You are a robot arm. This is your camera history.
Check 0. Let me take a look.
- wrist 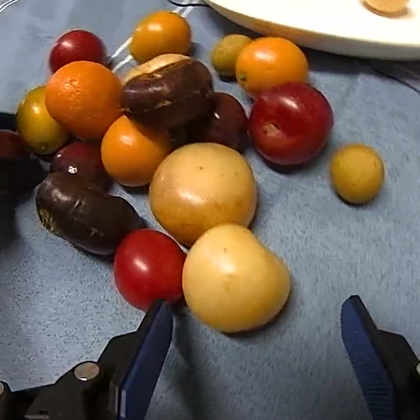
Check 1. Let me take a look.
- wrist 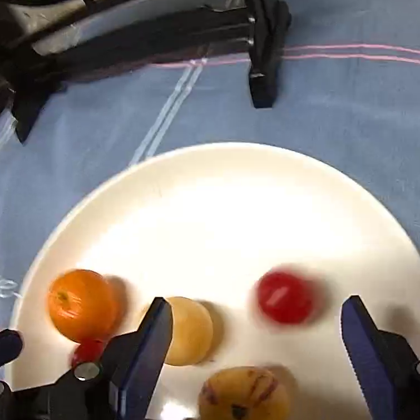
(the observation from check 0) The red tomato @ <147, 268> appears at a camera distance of 118 mm.
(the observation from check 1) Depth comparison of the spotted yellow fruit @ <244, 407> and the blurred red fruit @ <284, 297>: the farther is the blurred red fruit.
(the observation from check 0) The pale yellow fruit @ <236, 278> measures 38 mm across.
